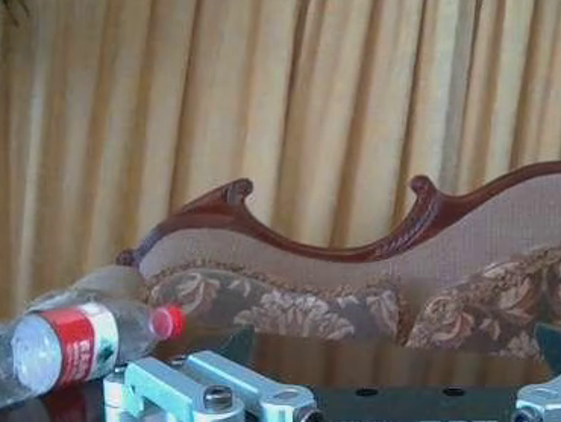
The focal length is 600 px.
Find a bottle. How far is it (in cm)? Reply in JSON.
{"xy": [5, 363], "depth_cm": 43.3}
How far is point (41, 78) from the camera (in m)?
2.22
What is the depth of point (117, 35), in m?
2.25
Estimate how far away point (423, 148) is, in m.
2.38
